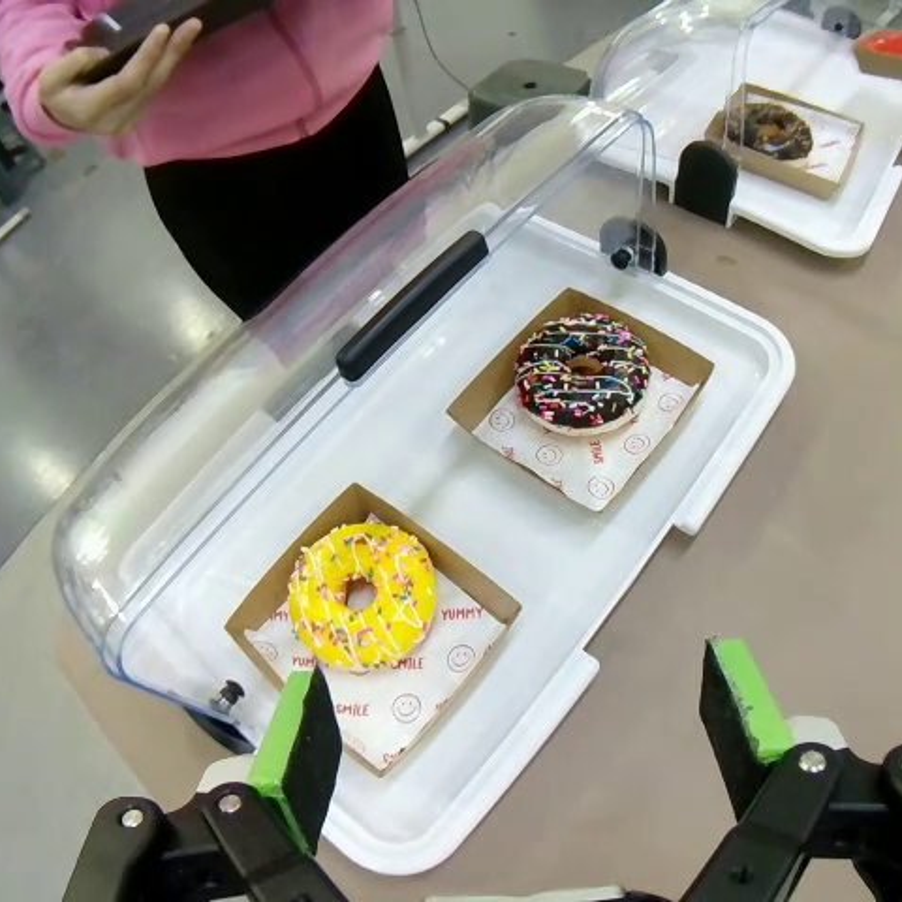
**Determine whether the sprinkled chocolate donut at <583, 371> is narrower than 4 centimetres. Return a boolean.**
false

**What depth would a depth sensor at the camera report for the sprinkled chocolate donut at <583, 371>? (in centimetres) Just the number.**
46

